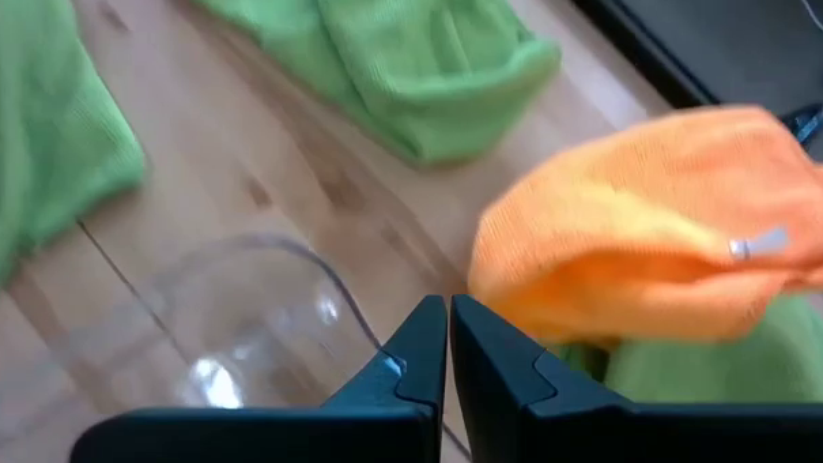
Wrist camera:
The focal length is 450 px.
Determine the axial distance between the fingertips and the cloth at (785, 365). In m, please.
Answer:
0.097
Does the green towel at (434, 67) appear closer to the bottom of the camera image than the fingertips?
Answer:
No
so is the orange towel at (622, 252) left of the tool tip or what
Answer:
No
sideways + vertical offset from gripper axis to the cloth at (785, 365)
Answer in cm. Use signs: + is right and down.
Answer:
(+18.3, +8.4)
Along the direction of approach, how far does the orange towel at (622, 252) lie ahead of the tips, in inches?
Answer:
3.6
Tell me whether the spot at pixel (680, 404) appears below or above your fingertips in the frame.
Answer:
Below
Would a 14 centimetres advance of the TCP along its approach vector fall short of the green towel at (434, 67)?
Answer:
Yes
